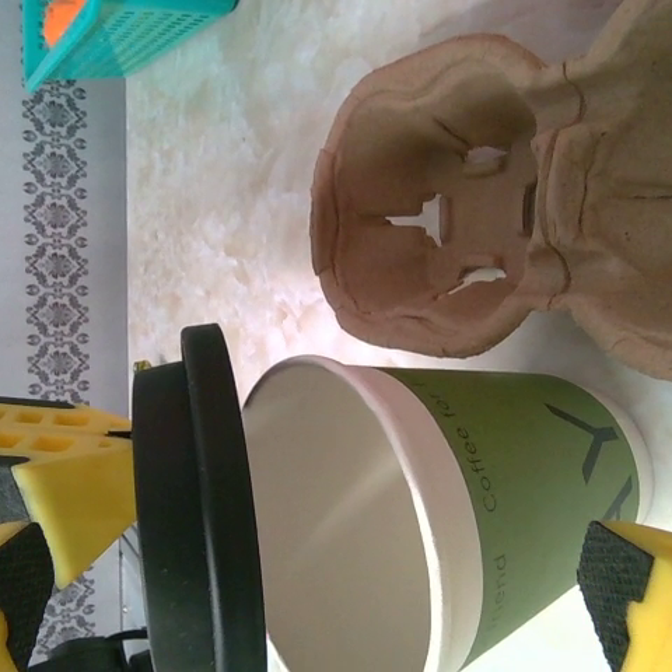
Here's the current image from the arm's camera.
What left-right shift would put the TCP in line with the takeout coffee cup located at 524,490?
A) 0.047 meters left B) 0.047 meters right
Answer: B) 0.047 meters right
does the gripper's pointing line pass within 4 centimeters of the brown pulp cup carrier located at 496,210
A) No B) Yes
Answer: A) No
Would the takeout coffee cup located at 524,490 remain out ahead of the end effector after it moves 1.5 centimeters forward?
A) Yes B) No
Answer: A) Yes
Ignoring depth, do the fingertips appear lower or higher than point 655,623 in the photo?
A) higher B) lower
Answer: A) higher
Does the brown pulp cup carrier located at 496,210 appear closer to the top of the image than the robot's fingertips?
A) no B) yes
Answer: B) yes
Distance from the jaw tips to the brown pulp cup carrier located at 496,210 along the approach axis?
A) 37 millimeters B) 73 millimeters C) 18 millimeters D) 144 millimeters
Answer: D) 144 millimeters
